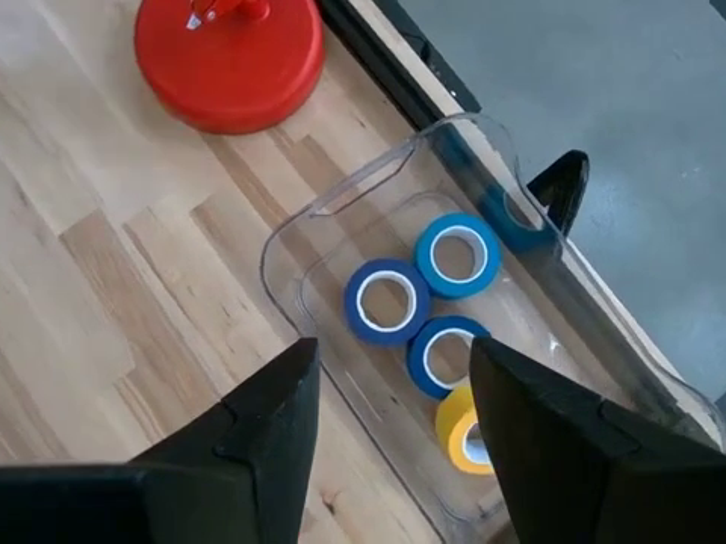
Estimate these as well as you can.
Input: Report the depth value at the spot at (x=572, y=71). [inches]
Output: About 53.4 inches
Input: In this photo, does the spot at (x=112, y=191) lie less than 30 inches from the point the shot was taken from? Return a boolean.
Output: True
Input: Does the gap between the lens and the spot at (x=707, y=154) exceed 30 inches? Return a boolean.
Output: True
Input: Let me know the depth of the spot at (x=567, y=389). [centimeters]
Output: About 7.9 centimeters
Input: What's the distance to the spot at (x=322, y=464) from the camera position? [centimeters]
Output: About 35.6 centimeters
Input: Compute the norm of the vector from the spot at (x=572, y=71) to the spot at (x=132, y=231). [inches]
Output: About 53.1 inches
